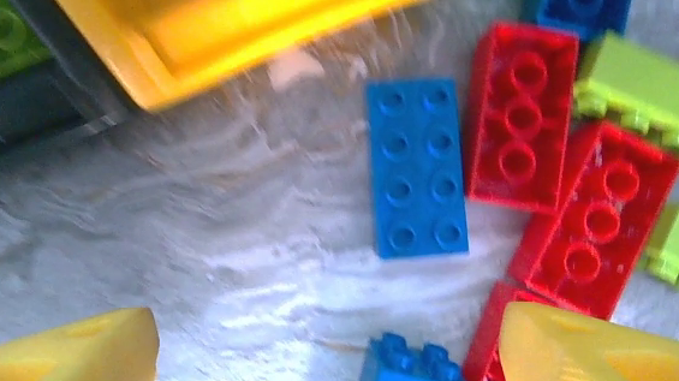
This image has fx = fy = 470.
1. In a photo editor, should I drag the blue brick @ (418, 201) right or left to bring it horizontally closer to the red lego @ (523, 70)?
right
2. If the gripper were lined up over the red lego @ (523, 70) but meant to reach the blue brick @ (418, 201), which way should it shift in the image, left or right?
left
